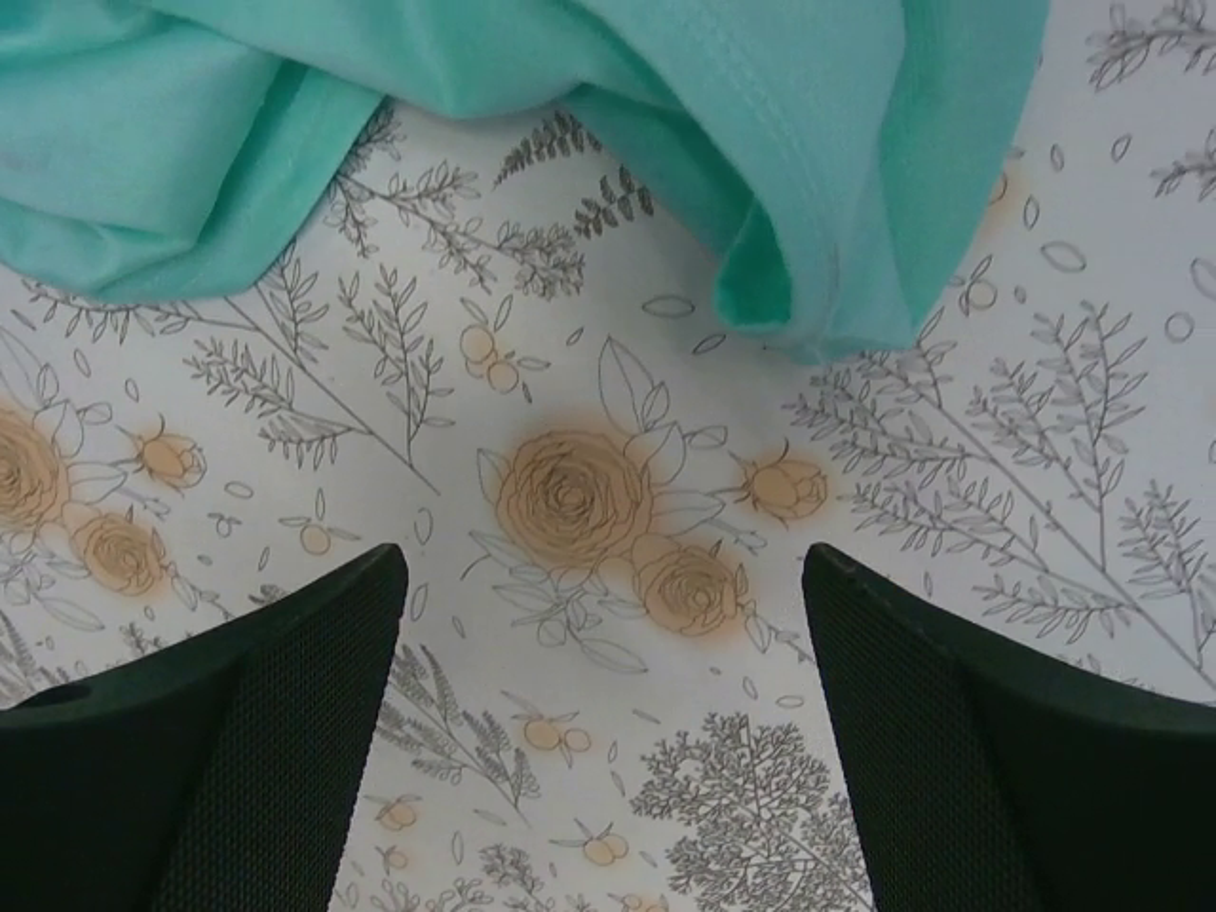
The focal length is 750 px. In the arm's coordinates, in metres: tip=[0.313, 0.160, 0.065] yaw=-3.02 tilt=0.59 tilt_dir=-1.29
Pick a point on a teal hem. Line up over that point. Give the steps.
Teal hem: at (798, 190)
Spot straight below the gripper: (624, 482)
Gap right in the image ≈ 0.034 m
Gap up in the image ≈ 0.070 m
Image right, in the arm's axes = (cos(yaw), sin(yaw)) = (cos(-3.02), sin(-3.02)) = (-0.993, -0.121)
Image up, in the arm's axes = (-sin(yaw), cos(yaw)) = (0.121, -0.993)
Move = gap right * image right + gap up * image up = 0.034 * (-0.993, -0.121) + 0.070 * (0.121, -0.993) = (-0.025, -0.074) m
Target = tip + move = (0.313, 0.160) + (-0.025, -0.074) = (0.288, 0.086) m
Distance to move = sqrt((-0.025)^2 + (-0.074)^2) = 0.078 m
Lined up to begin with (within 0.02 m)? 0.078 >= 0.02, so no
